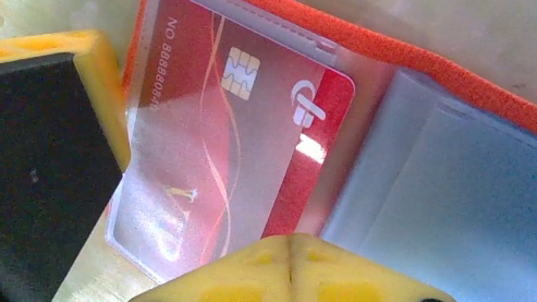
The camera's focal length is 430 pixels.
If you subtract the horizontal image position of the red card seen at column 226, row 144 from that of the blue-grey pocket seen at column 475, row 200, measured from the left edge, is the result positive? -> yes
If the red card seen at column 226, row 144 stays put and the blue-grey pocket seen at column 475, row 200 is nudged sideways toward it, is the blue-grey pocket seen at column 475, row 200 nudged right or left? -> left
